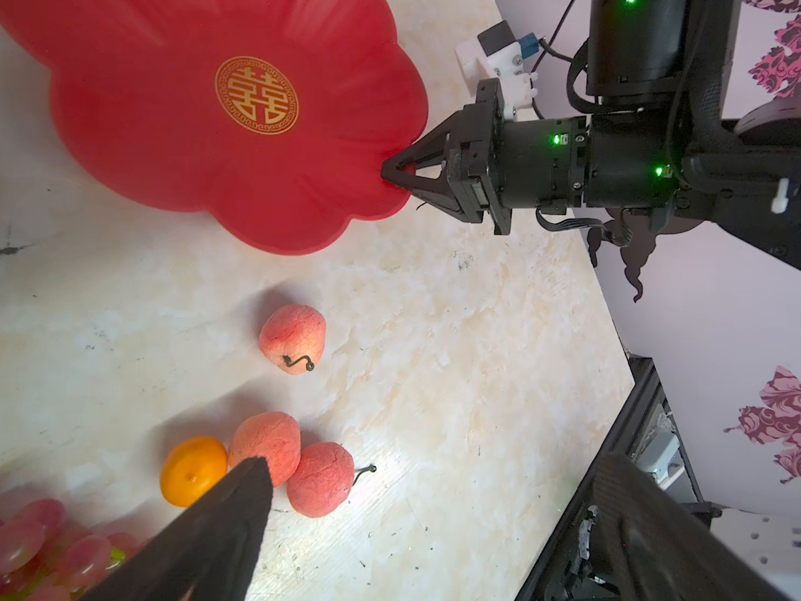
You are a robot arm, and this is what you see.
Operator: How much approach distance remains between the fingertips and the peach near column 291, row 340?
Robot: The peach near column 291, row 340 is 5.0 in ahead.
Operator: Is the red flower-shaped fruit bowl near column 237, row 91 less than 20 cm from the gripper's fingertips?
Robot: No
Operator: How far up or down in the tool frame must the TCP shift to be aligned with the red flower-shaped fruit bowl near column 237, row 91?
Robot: It's 3.2 in up.
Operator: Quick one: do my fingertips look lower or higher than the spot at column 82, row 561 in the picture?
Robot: In the picture, the fingertips appear higher than the spot at column 82, row 561.
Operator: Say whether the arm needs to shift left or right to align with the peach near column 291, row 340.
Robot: Looks like left.
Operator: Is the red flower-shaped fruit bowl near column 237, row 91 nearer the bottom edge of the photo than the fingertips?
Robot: No.
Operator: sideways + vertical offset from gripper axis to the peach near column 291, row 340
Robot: It's 3.4 in left and 2.0 in down in the gripper's frame.
